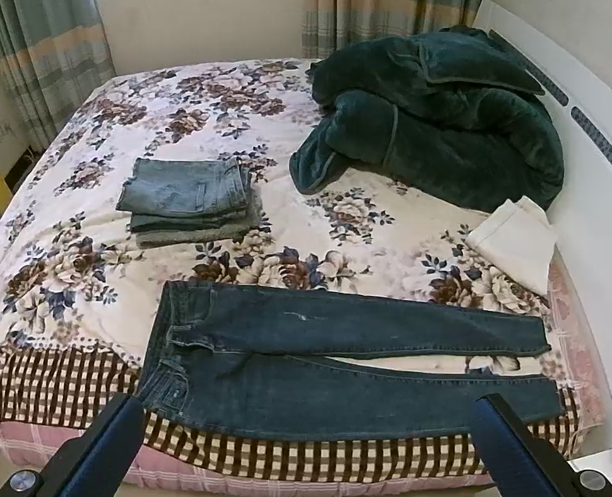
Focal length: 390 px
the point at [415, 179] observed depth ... 1.073 m
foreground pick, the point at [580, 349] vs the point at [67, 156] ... The point at [580, 349]
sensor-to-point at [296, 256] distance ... 0.939 m
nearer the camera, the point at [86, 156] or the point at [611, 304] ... The point at [611, 304]
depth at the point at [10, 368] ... 0.704 m
